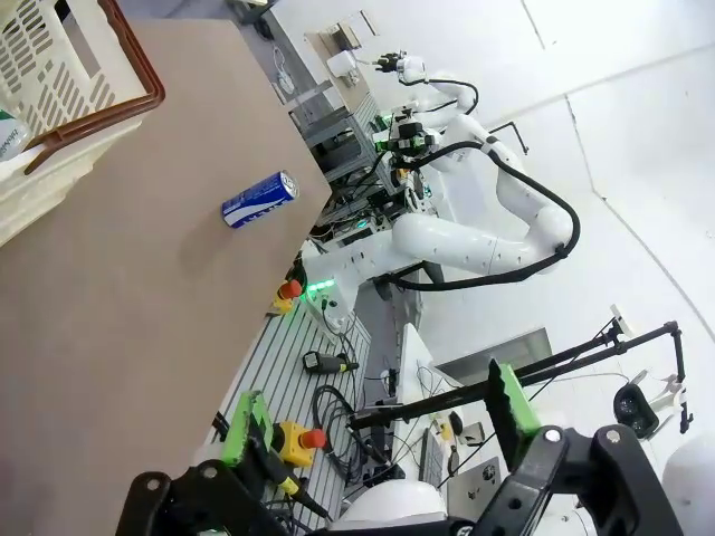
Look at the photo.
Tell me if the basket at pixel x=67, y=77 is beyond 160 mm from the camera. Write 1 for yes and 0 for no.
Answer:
1
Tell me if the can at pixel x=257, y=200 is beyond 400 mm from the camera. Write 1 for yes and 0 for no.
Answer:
1
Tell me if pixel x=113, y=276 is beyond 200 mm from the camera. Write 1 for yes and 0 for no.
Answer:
1
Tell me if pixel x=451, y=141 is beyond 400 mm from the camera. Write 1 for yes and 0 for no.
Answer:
1
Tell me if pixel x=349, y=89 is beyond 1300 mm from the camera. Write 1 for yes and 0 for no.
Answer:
1
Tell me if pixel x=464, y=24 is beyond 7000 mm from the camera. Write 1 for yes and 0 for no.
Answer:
0
